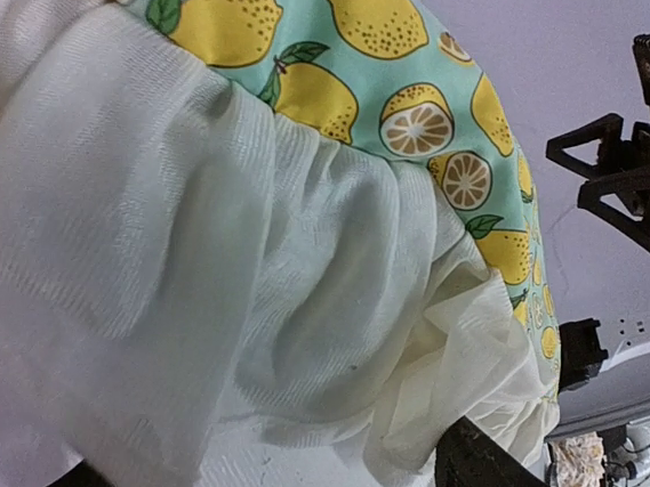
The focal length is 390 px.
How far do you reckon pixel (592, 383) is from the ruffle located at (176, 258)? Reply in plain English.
Straight line: 0.833 m.
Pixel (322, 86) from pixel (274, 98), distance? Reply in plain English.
I get 0.011 m.
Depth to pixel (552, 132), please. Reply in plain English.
I'd say 0.583 m.
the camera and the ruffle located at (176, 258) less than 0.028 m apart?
no
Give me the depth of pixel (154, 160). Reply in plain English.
Looks like 0.063 m.
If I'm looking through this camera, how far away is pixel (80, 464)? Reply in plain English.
I'd estimate 0.062 m.
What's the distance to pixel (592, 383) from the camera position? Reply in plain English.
Roughly 0.619 m from the viewpoint.
